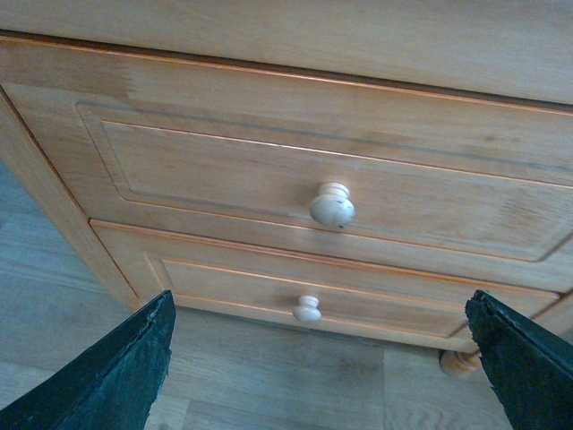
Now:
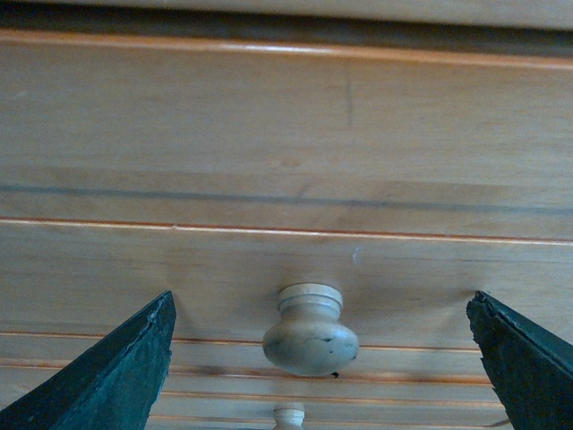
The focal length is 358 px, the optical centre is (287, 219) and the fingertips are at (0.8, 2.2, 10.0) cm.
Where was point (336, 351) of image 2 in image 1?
[343, 208]
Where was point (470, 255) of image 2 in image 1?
[407, 172]
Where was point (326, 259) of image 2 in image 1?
[342, 168]
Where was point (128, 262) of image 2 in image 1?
[251, 162]
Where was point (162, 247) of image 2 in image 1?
[272, 155]
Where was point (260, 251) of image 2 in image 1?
[314, 161]
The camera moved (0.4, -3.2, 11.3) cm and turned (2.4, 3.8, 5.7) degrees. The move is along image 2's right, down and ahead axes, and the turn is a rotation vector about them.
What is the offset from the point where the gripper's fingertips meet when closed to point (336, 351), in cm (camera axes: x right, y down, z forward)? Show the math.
In image 1: (343, 208)
Lens distortion: small
Without the rotation = (343, 208) rotated by (-2.4, -3.8, -5.7) degrees = (318, 219)
Disparity in y = 219 - 351 = -132 px
Pixels from centre = 219 - 219 = 0 px
Depth = (focal length * move down - pixels from centre * move ahead) / disparity = (358 * (-3.2) - 0 * 11.3) / (-132) = (-1145.6 - 0) / (-132) = -1145.6 / (-132) = 8.7 cm
Right of the camera = (x - centre x) * depth / focal length = (336 - 287) * 8.7 / 358 = 1.2 cm
Down from the camera = (y - centre y) * depth / focal length = (351 - 219) * 8.7 / 358 = 3.2 cm
Offset = (right, down, depth) - fingertips = (1.2, 3.2, 8.7) - (0.8, 2.2, 10.0) = (0.4, 1.0, -1.3) cm
Between the fingers? yes
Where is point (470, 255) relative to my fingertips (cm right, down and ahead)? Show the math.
In image 1: (407, 172)
Lens distortion: small
Without the rotation = (407, 172) rotated by (-2.4, -3.8, -5.7) degrees = (376, 178)
Disparity in x = 376 - 470 = -94 px
Pixels from centre = 376 - 287 = 89 px
Depth = (focal length * move right - pixels from centre * move ahead) / disparity = (358 * 0.4 - 89 * 11.3) / (-94) = (143.2 - 1005.7) / (-94) = -862.5 / (-94) = 9.2 cm
Right of the camera = (x - centre x) * depth / focal length = (470 - 287) * 9.2 / 358 = 4.7 cm
Down from the camera = (y - centre y) * depth / focal length = (255 - 219) * 9.2 / 358 = 0.9 cm
Offset = (right, down, depth) - fingertips = (4.7, 0.9, 9.2) - (0.8, 2.2, 10.0) = (3.9, -1.3, -0.8) cm
Between the fingers? maybe
